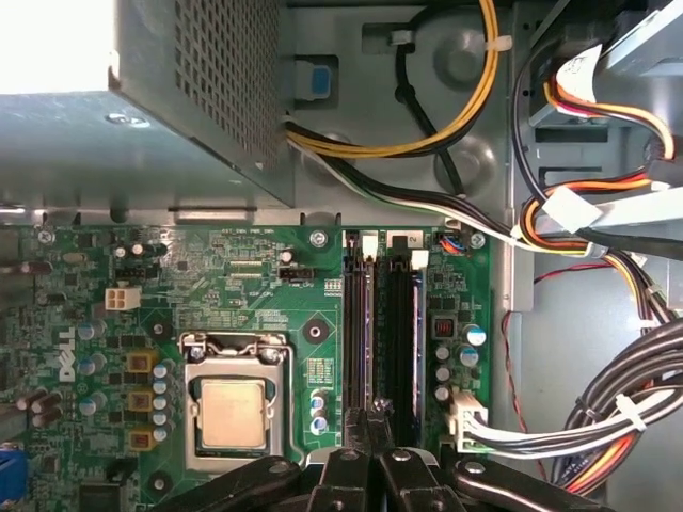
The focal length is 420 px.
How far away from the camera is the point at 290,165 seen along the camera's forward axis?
7.74 inches

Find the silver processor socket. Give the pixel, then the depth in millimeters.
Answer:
(233, 414), 194 millimeters

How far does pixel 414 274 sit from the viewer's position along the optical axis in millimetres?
181

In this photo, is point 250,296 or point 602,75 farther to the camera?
point 250,296

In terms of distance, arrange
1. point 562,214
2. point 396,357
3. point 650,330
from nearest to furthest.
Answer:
point 562,214 → point 650,330 → point 396,357

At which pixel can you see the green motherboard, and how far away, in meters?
(247,289), 0.199 meters

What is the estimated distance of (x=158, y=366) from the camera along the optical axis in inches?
7.60

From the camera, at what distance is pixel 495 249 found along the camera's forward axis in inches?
7.86

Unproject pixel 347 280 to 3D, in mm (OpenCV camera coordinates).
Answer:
(3, 8, 193)

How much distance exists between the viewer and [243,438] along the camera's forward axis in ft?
0.637

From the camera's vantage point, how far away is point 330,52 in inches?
8.10

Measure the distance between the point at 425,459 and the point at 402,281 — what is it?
87 mm

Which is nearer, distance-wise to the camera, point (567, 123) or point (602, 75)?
point (602, 75)

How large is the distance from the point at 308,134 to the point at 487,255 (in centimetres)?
9.6

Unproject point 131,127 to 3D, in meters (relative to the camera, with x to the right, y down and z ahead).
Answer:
(-0.036, -0.023, 0.073)

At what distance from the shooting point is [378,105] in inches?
8.05

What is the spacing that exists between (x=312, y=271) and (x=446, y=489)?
0.383ft

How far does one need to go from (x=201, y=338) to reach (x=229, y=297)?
23mm

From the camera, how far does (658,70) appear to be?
0.135 m
